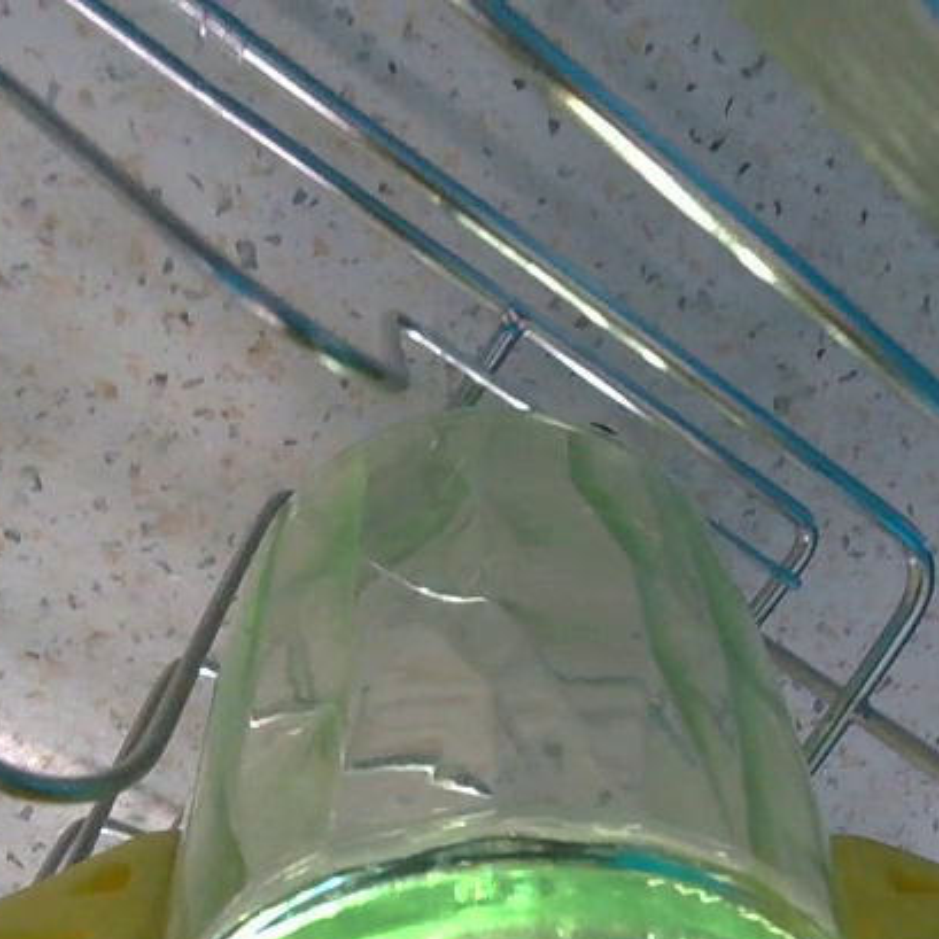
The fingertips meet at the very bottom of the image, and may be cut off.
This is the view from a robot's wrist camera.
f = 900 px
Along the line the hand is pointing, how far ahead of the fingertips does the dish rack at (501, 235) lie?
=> 9.4 centimeters
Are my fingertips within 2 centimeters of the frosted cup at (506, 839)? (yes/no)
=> no
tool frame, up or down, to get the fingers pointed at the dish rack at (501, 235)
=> up
